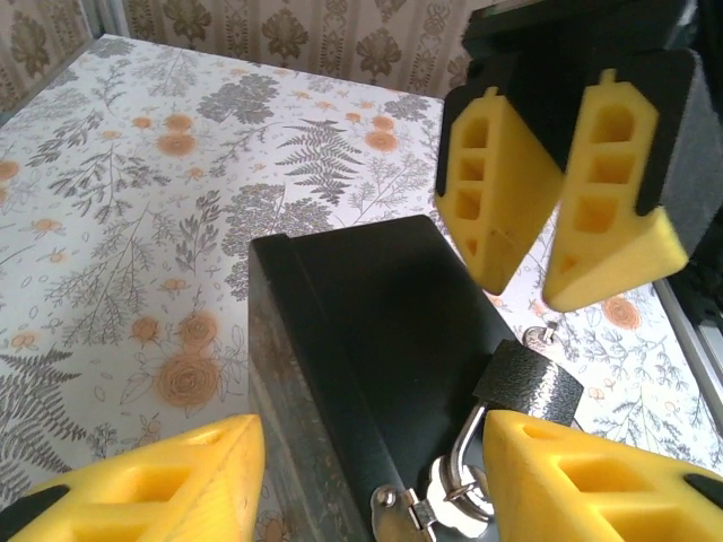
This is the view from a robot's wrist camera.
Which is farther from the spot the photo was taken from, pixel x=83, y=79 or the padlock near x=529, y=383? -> Pixel x=83, y=79 is more distant.
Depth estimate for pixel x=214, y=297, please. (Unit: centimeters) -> I'd say 36.7 centimeters.
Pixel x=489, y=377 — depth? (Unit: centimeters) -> Roughly 15.0 centimeters from the viewpoint.
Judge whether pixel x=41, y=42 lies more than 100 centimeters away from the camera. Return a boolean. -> False
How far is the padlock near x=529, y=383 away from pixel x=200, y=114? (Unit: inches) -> Somewhere around 19.9 inches.
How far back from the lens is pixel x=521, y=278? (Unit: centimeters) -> Around 43.9 centimeters.
